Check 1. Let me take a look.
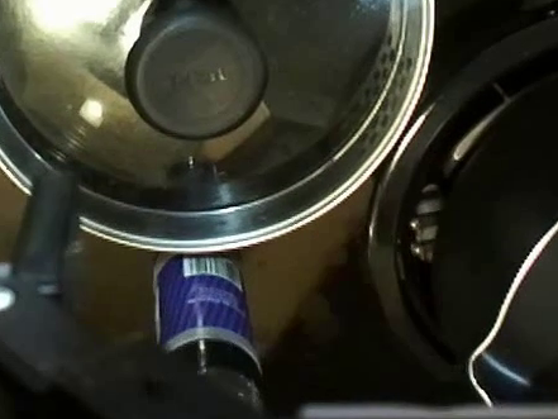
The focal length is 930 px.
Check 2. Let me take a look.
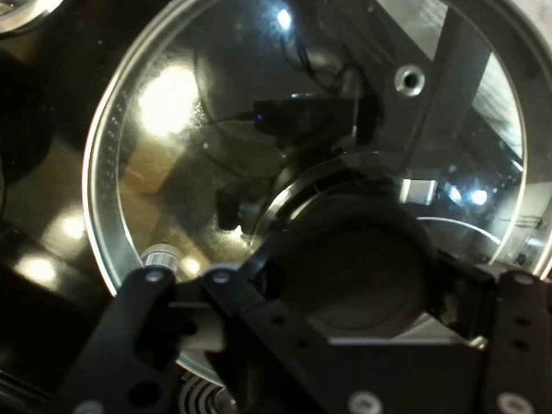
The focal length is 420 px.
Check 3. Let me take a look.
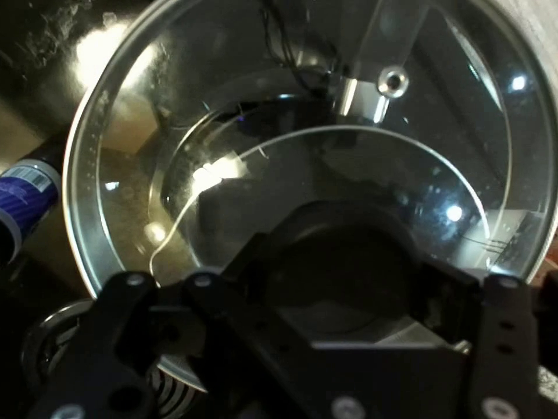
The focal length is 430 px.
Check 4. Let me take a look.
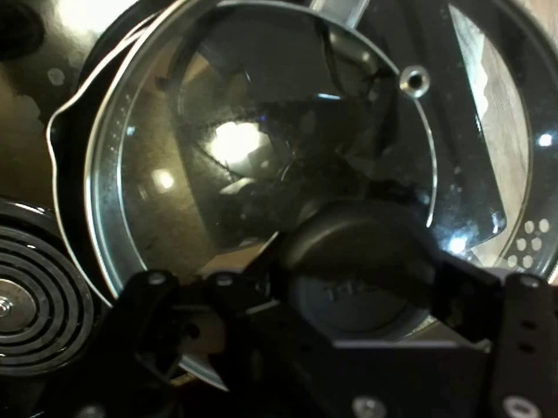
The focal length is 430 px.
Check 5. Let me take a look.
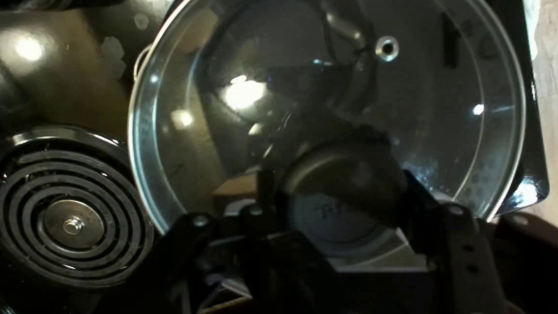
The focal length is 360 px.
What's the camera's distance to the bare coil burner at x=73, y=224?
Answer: 31.9 centimetres
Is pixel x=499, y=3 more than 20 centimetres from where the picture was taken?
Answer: yep
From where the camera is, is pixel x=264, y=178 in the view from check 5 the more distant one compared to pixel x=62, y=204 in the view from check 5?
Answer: nope
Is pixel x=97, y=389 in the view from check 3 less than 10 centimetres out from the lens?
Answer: yep
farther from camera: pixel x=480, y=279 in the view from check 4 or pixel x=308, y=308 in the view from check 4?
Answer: pixel x=308, y=308 in the view from check 4
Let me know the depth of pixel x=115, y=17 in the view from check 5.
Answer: 26.4 centimetres
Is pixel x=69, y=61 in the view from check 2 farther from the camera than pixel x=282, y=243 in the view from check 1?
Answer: nope
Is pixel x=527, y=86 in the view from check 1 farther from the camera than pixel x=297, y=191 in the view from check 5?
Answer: yep
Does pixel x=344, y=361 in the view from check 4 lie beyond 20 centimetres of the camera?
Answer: nope
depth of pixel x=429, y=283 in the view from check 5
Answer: 9.0 centimetres
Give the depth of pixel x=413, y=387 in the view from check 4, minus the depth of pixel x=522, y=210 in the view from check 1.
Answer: -31.1 centimetres
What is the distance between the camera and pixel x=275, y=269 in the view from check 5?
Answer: 8.7 centimetres
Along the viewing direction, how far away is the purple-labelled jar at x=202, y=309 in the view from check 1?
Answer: 41.0 centimetres
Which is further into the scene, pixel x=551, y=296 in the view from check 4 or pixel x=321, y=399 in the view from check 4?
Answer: pixel x=551, y=296 in the view from check 4
